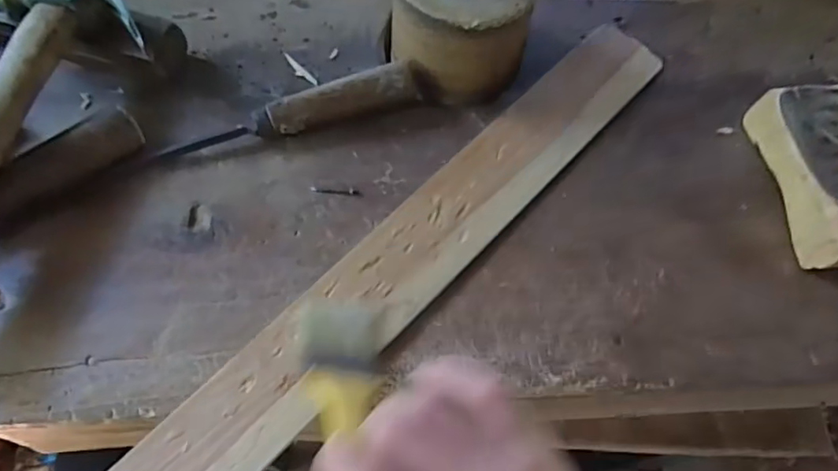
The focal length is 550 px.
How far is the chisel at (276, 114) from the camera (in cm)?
39.7
